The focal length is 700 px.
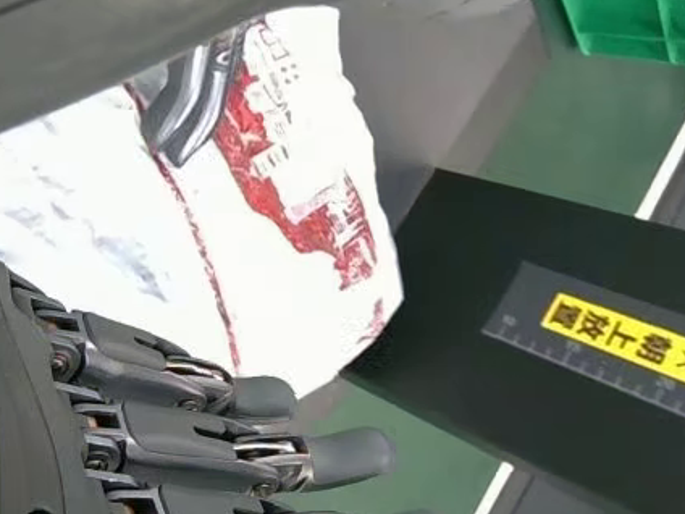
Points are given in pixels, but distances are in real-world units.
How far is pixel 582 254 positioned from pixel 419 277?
3.75 inches

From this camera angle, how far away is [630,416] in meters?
0.32

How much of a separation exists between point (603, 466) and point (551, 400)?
0.135 feet

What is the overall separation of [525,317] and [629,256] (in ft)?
0.20

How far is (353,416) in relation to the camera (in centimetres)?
50.0

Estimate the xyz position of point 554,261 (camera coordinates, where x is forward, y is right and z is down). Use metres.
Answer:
(0.382, 0.117, 0.003)

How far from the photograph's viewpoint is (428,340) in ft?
1.29

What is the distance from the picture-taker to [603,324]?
350 millimetres

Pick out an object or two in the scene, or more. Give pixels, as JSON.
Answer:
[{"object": "parcel", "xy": [283, 178]}]

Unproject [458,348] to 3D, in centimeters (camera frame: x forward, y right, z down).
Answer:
(38.1, 6.4, 5.1)

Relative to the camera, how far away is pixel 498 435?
1.128ft

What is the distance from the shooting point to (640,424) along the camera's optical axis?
0.32 m

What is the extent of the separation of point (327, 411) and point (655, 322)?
0.21 metres

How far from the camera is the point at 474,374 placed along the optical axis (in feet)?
1.21

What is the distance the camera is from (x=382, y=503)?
587mm
